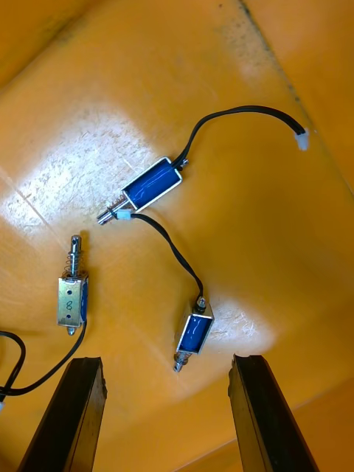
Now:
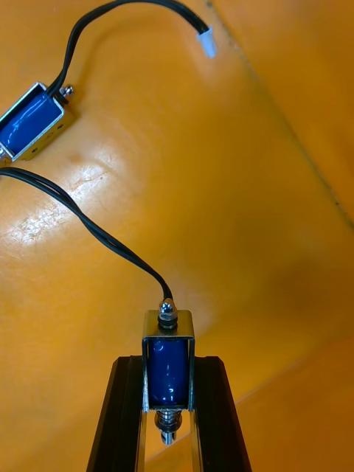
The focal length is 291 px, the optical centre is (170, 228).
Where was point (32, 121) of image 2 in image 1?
[156, 184]
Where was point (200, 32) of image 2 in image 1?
[297, 133]
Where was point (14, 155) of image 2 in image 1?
[138, 207]
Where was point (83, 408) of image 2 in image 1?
[155, 406]
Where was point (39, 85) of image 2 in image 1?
[165, 159]
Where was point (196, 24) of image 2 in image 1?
[296, 128]
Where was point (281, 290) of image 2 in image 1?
[331, 322]
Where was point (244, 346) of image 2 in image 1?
[295, 366]
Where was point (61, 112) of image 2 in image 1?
[180, 179]
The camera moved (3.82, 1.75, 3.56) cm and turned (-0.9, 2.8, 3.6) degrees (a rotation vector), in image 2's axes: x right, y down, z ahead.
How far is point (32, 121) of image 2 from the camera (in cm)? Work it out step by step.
In image 1: (156, 184)
Lens distortion: small
With the camera's turn undone = (156, 184) rotated by (0.9, -2.8, -3.6) degrees = (139, 181)
Parallax in x = 139 - 32 = 107 px
Pixels from centre = 139 - 170 = -31 px
Depth = (focal length × move right - pixels from centre × move ahead) / parallax = (291 × 3.82 - (-31) × 3.56) / 107 = (1111.62 - (-110.36)) / 107 = 1221.98 / 107 = 11.4 cm
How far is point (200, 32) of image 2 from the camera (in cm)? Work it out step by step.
In image 1: (297, 133)
Lens distortion: small
With the camera's turn undone = (297, 133) rotated by (0.9, -2.8, -3.6) degrees = (275, 123)
Parallax in y = 123 - 32 = 91 px
Pixels from centre = 123 - 228 = -105 px
Depth = (focal length × move down - pixels from centre × move ahead) / parallax = (291 × 1.75 - (-105) × 3.56) / 91 = (509.25 - (-373.8)) / 91 = 883.05 / 91 = 9.7 cm
